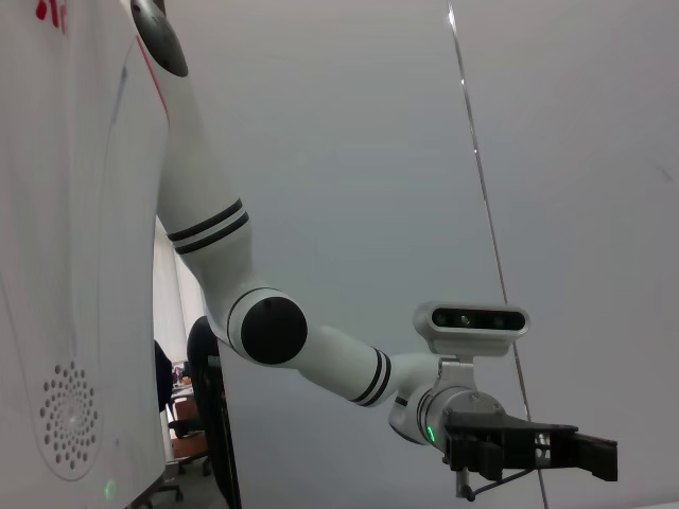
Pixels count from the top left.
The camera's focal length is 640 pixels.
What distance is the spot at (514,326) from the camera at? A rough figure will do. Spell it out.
Fifty-eight centimetres
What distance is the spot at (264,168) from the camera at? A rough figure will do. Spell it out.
Eighty-six centimetres
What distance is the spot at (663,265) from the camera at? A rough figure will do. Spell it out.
Eighty-five centimetres
